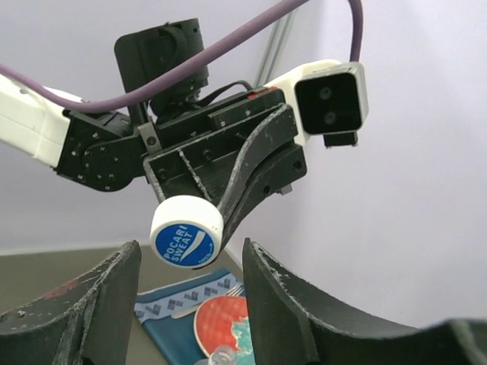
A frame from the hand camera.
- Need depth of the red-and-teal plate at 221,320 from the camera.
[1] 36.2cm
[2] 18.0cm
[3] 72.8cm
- [3]
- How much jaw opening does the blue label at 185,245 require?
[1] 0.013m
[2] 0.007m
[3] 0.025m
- [3]
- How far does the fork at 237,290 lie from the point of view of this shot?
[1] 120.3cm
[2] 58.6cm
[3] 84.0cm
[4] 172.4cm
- [3]
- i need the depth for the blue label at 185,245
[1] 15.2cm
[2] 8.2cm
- [1]
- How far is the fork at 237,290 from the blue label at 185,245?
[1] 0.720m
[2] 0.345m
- [1]
